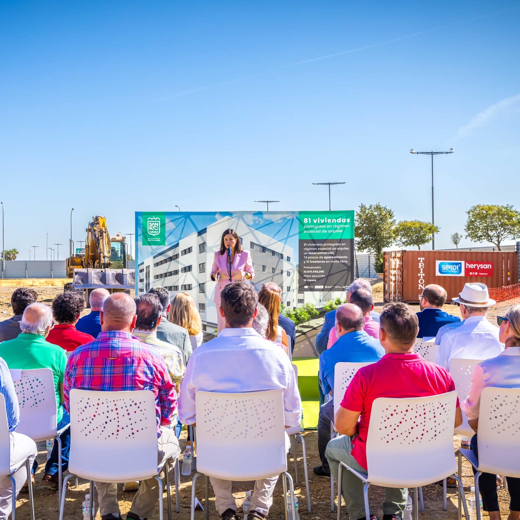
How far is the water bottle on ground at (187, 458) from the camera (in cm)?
454.7
